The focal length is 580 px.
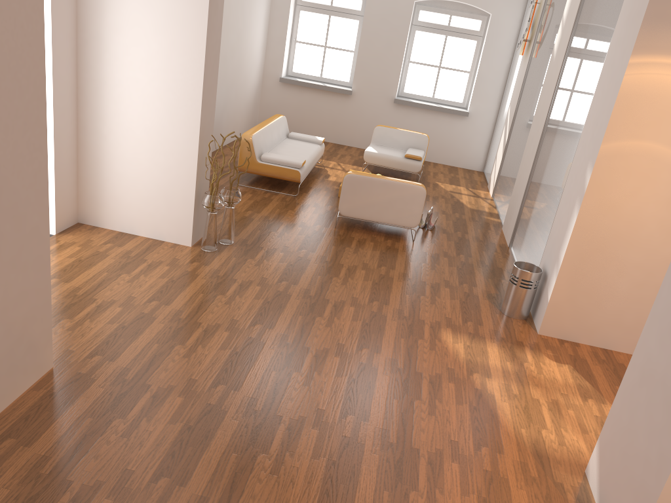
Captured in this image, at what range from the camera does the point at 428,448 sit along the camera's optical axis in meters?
3.30

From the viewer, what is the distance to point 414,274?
18.5ft

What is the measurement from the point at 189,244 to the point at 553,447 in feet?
11.5

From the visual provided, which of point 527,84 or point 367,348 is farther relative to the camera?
point 527,84

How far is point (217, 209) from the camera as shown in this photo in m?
5.19

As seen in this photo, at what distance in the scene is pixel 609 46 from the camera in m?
4.56

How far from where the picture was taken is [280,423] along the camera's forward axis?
3.30 m

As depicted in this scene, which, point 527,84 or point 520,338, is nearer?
point 520,338

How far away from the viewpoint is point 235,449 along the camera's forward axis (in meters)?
3.05

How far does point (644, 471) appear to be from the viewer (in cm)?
267

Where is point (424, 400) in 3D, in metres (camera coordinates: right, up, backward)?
(0.57, -0.96, -3.72)

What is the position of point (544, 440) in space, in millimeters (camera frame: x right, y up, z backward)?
(1276, -1152, -3541)

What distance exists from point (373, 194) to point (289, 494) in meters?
3.94

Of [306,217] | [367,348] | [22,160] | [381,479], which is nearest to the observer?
[22,160]

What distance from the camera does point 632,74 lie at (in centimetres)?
407

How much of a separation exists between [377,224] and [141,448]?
4.36 meters

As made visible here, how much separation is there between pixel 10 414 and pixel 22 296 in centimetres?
62

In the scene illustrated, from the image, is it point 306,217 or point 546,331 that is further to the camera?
point 306,217

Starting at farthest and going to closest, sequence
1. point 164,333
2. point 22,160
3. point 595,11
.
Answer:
point 595,11 > point 164,333 > point 22,160

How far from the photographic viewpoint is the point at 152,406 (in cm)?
325

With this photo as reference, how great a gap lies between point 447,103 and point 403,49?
1.29 meters

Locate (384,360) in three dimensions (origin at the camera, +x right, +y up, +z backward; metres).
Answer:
(0.34, -0.77, -4.09)

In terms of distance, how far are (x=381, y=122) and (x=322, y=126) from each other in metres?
1.11
